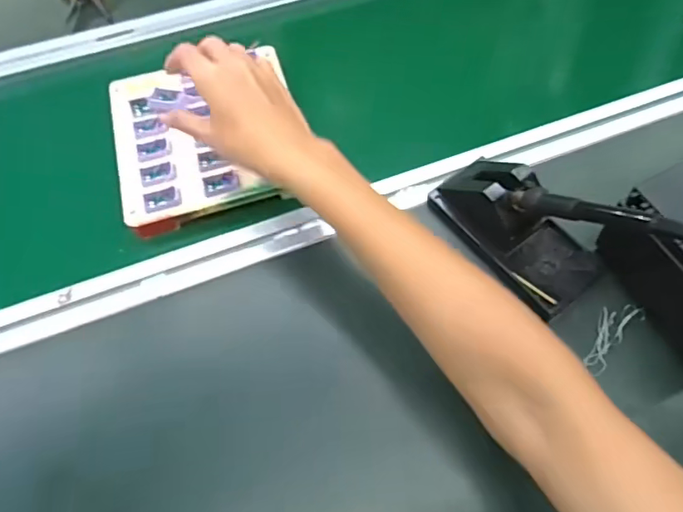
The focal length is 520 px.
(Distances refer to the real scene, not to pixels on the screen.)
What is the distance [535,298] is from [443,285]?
0.142 m

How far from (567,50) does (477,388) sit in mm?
1343

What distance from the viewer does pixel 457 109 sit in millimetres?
1762

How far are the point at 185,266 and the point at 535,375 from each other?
0.340 m

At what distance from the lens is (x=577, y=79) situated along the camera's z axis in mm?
1347

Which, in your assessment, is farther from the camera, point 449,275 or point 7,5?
point 7,5

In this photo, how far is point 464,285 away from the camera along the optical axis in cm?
30.9

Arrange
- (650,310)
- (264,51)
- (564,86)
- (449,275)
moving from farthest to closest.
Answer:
(564,86)
(264,51)
(650,310)
(449,275)

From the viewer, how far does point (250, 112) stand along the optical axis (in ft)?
1.289

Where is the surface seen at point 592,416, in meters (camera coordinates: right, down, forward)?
(0.127, 0.082, 0.248)

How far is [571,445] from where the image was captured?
0.244m

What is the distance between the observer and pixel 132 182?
52.3 cm

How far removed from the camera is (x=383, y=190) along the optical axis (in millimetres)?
516

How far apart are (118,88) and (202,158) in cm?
15.2

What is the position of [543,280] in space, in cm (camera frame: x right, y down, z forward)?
(17.3, 2.1, 42.4)

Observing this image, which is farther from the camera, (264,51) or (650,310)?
(264,51)

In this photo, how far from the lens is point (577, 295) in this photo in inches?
16.66

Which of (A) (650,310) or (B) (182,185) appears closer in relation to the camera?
(A) (650,310)

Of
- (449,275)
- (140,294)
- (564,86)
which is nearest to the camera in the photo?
(449,275)

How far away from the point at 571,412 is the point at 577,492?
0.124 feet

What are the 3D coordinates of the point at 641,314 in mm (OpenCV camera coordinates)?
(252, 50, 406)

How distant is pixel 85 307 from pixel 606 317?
1.456 feet

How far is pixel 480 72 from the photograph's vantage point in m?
1.628
